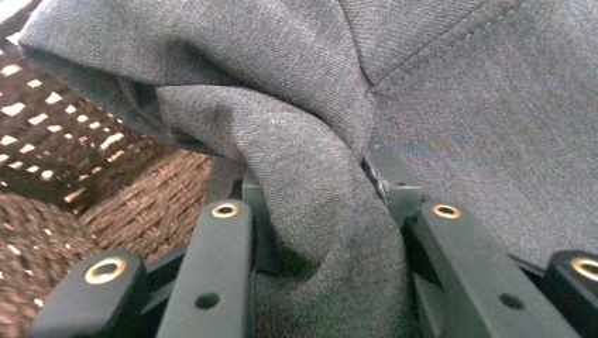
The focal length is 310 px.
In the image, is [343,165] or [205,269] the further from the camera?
[343,165]

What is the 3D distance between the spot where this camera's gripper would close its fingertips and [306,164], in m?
0.033

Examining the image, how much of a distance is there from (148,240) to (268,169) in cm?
14.7

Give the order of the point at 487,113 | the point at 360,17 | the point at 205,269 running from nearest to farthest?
the point at 205,269 → the point at 360,17 → the point at 487,113

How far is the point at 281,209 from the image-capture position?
3.11 inches

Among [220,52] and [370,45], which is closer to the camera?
[220,52]

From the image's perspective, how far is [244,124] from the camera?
8.4 centimetres

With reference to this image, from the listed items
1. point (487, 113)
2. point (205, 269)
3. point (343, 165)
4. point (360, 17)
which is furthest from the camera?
point (487, 113)

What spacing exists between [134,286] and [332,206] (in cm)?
4.5

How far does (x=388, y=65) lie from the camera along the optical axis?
11.2 cm

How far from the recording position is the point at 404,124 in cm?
12.3

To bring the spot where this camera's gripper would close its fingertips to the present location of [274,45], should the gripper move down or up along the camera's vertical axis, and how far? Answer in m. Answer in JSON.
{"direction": "up", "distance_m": 0.037}

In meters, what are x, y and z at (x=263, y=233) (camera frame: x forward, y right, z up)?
(0.086, -0.010, -0.018)

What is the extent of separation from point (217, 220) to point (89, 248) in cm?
14.2

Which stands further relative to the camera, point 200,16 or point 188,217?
point 188,217

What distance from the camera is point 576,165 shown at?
12.7 cm

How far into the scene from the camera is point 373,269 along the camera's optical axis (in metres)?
0.072

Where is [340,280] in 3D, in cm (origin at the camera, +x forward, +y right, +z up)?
(7.0, 1.0, -2.6)

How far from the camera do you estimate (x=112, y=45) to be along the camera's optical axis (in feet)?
0.285

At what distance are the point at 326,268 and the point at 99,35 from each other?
8.9 cm

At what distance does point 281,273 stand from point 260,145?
3.5 centimetres

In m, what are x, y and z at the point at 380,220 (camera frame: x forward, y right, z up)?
(0.077, 0.020, -0.013)

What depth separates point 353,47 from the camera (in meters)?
0.101

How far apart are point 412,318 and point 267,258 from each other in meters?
0.039

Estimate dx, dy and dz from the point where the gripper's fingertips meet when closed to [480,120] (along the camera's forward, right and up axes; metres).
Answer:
(0.018, 0.068, 0.023)

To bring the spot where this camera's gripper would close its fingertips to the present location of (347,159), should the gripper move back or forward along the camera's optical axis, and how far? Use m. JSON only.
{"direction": "back", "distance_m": 0.030}

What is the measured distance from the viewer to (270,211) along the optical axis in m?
0.082
